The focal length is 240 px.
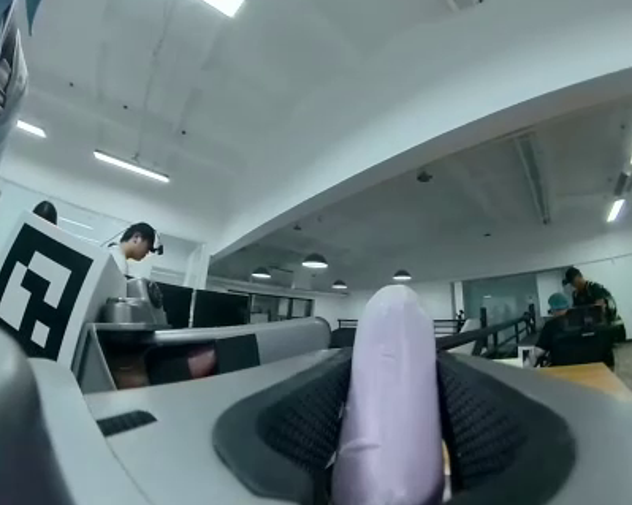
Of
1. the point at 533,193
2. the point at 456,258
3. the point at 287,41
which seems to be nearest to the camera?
the point at 287,41

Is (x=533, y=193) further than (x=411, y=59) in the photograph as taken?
Yes

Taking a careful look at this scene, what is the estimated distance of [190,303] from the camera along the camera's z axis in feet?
5.079

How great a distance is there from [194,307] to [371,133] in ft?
5.655

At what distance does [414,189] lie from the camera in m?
4.211

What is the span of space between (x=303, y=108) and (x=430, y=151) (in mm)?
2210

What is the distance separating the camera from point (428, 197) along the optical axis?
14.449 feet

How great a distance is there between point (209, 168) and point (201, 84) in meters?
1.995

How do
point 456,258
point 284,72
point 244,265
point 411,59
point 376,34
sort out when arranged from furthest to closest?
point 244,265
point 456,258
point 284,72
point 376,34
point 411,59

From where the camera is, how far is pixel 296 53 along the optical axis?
213.0cm

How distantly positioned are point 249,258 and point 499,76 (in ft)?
25.138

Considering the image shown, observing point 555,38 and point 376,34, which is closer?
point 555,38

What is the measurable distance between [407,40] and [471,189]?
3.209 meters

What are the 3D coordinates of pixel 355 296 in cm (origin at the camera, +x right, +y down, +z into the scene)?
(125.5, 147.1, 780.9)

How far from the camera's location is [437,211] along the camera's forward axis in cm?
492.0

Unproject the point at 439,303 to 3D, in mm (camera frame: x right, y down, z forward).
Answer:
(3587, 1582, 6413)

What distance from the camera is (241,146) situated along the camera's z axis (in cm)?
384.9

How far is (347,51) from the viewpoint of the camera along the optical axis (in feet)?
6.495

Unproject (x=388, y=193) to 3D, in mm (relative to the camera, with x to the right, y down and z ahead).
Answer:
(1417, -1184, 4555)

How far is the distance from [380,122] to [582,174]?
4096mm

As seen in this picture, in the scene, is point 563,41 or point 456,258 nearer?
point 563,41

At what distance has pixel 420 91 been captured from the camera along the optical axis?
134.3cm

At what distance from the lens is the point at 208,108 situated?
122.95 inches
